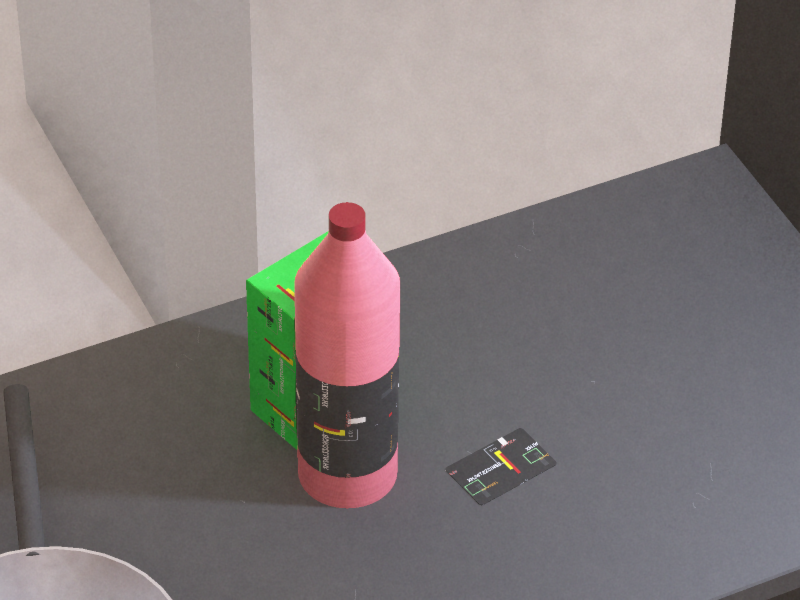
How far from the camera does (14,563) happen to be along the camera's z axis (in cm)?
255.3

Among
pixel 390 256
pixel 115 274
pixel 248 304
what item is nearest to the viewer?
pixel 248 304

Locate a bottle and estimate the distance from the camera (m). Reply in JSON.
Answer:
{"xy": [347, 365], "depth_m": 2.524}

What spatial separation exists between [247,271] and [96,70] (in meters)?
0.334

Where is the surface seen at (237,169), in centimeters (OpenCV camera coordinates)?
(-21.0, -16.9, 391.8)

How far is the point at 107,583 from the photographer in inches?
100.53

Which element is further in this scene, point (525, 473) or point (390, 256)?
point (390, 256)

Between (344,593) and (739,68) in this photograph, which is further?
(739,68)

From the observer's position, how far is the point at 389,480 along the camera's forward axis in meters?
2.655

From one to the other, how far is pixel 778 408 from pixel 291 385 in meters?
0.448

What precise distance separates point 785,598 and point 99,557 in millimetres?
928

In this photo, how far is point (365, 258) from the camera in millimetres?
2477

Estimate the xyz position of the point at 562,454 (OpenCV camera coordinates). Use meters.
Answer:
(0.145, 0.138, 2.698)

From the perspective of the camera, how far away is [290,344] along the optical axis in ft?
8.560

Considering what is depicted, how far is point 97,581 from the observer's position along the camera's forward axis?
2557 mm

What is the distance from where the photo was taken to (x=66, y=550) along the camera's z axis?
8.381ft

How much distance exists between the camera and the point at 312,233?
426.3cm

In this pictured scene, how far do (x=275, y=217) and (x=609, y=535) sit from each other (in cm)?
172.2
